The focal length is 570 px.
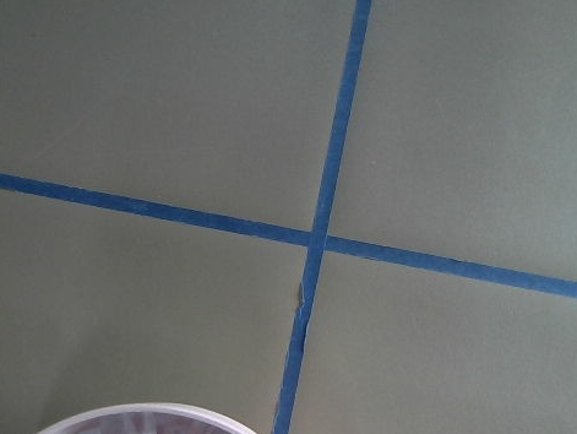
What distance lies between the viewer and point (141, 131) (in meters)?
0.382

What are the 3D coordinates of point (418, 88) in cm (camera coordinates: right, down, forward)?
(8.6, -8.5, 38.0)

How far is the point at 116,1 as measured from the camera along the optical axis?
0.391 m

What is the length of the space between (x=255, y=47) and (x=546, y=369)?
0.928ft

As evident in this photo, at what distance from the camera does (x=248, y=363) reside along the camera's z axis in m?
0.366

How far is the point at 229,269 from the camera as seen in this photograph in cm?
37.2

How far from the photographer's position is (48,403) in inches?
14.47

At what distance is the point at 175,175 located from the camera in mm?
379

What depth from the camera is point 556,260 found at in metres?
0.368

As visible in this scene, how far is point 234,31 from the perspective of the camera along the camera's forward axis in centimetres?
38.7

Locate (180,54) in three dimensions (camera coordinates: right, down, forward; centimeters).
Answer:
(-7.4, -11.1, 38.6)

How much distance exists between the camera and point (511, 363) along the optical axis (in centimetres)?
36.3

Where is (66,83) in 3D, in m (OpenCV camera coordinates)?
(-0.153, -0.092, 0.387)

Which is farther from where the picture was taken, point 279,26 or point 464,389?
point 279,26

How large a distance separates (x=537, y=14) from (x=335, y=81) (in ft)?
0.462

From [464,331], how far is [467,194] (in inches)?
3.49

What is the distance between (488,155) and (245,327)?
0.638 feet

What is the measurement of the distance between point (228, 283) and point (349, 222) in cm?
8.9

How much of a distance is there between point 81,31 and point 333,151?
193mm
